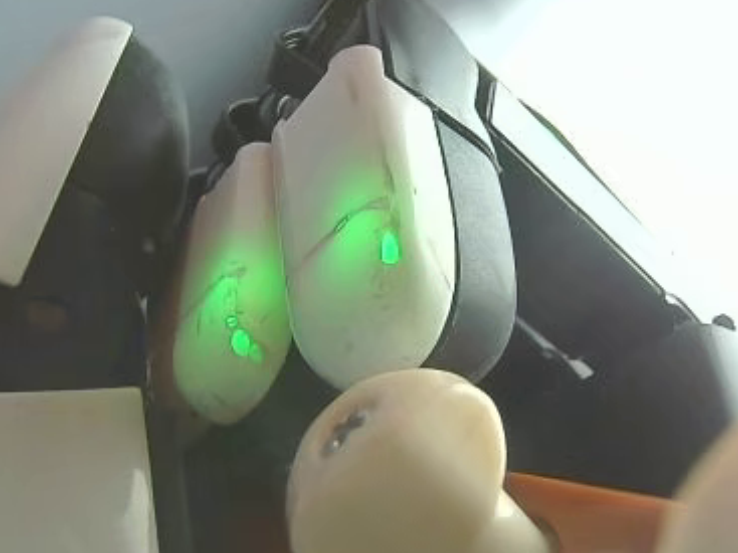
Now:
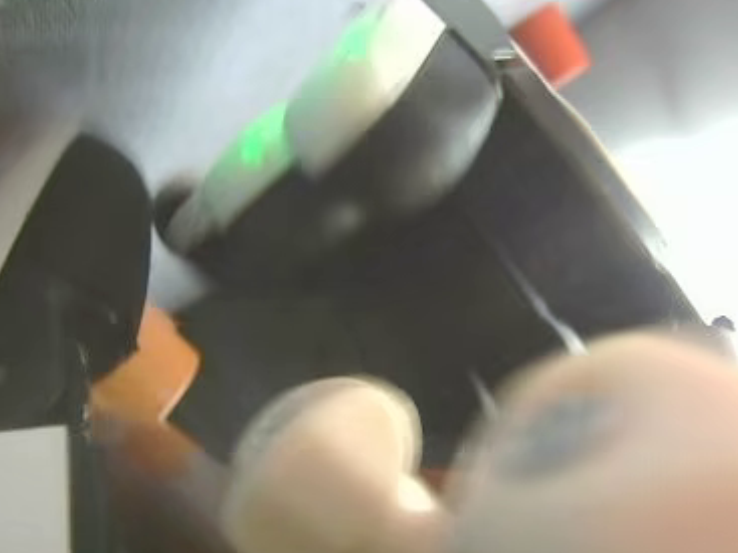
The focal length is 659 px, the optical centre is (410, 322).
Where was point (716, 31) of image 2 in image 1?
out of view
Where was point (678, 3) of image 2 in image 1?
out of view
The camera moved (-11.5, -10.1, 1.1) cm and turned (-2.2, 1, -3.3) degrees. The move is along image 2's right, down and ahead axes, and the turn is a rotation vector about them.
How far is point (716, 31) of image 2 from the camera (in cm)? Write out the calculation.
In image 1: out of view, so can't triangulate
Depth ≈ 35.2 cm
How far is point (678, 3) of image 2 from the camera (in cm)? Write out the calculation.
In image 1: out of view, so can't triangulate
Depth ≈ 35.9 cm
